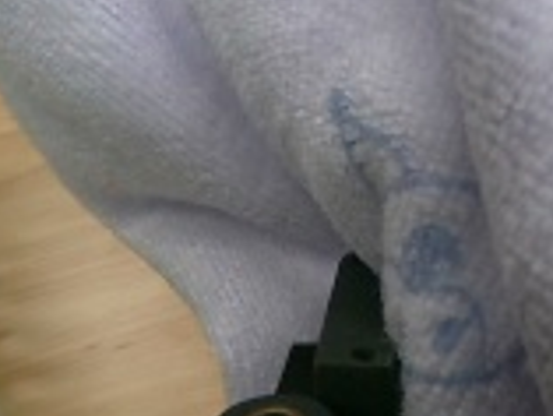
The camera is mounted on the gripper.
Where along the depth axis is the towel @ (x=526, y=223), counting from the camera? About 6.3 centimetres.
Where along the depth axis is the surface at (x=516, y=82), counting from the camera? About 6.4 centimetres.
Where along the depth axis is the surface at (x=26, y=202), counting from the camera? About 29.4 centimetres.
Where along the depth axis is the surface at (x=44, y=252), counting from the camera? About 29.0 centimetres.
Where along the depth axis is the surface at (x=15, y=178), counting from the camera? About 29.7 centimetres.
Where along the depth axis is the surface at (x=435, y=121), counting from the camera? About 7.8 centimetres.
